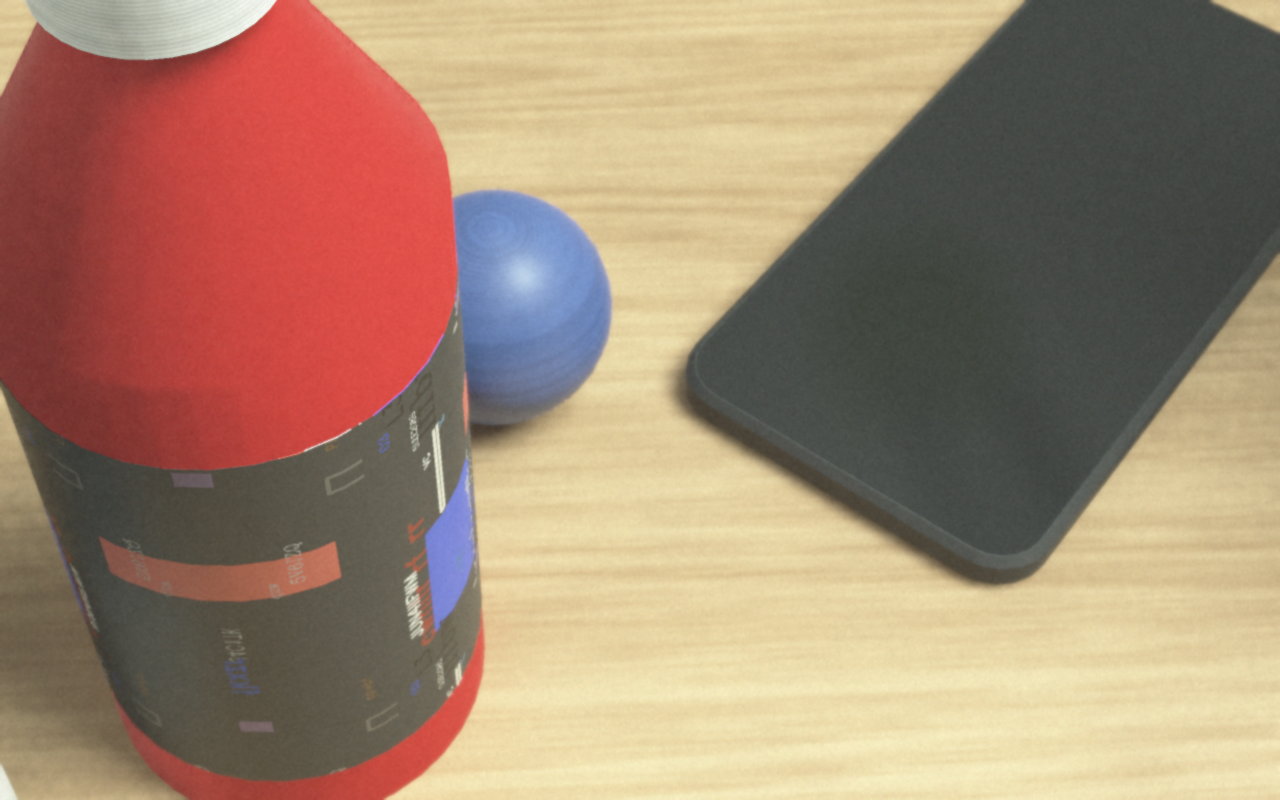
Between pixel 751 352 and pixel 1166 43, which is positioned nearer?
pixel 751 352

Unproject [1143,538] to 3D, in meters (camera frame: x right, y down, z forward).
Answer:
(0.091, 0.025, 0.373)

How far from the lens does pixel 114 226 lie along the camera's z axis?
0.778ft

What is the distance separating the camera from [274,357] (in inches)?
9.66

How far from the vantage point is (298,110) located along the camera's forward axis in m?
0.239

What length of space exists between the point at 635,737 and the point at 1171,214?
157mm

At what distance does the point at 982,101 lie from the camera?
0.430 m

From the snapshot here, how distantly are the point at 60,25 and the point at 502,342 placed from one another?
0.460 feet

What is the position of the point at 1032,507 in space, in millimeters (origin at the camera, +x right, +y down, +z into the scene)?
(70, 19, 367)

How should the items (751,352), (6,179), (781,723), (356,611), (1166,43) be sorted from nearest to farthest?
(6,179), (356,611), (781,723), (751,352), (1166,43)

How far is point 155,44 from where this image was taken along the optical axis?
0.224 meters

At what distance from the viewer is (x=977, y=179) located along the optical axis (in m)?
0.416

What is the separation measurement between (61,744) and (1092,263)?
0.212 metres

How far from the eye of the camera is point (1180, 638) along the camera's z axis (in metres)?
0.361

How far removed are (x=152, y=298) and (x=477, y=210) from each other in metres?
0.127

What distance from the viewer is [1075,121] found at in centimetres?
42.7

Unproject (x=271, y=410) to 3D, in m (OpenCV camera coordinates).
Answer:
(-0.045, 0.001, 0.251)

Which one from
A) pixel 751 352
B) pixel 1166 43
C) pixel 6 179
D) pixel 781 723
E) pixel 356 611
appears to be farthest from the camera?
pixel 1166 43

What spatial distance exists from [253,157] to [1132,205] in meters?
0.227

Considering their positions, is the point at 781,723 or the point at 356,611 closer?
the point at 356,611

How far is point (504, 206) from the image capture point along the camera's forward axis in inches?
14.29

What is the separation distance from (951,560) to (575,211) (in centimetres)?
11.0

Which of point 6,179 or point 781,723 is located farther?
point 781,723
